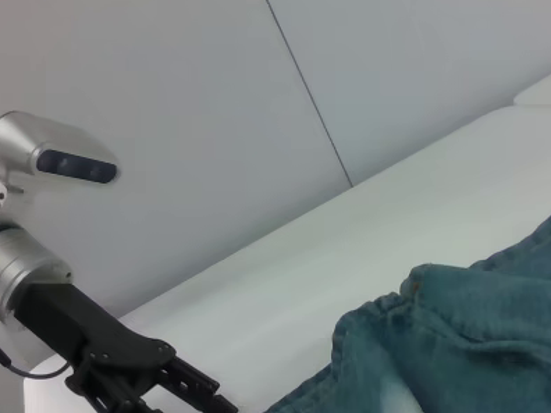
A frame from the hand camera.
Operator: From where the camera sits, does the surface at (464,338) lie nearer than the pale wall @ (402,32)? Return JSON.
Robot: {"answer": true}
Operator: What's the depth of the shorts @ (514,409) in this frame (cm)? Return JSON.
Robot: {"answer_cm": 42.9}
Operator: Not the pixel distance, the real one: how far is the pale wall @ (402,32) from the surface at (464,338) (cm)? Return JSON.
Robot: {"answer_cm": 50.7}
Operator: How far is it from the shorts @ (514,409) over to the surface at (408,63) (cm)? Return JSON.
Robot: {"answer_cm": 56.4}
